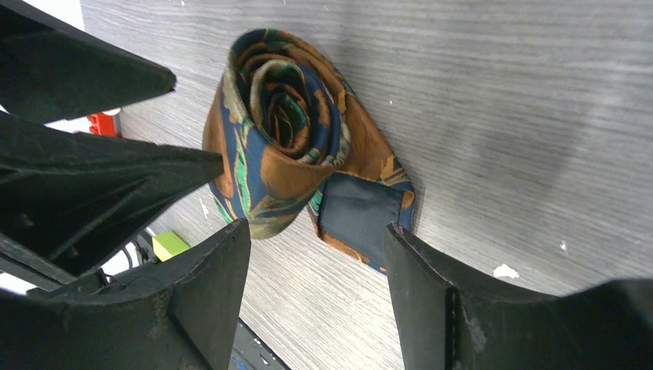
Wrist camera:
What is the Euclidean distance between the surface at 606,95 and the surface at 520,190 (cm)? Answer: Around 4.4 centimeters.
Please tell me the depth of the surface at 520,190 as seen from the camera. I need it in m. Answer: Around 0.139 meters.
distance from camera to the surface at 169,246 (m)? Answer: Around 0.391 meters.
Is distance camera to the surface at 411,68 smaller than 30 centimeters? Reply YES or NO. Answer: YES
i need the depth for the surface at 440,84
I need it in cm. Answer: I'd estimate 15.1 centimeters.
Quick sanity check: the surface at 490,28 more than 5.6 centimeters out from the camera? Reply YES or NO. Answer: YES
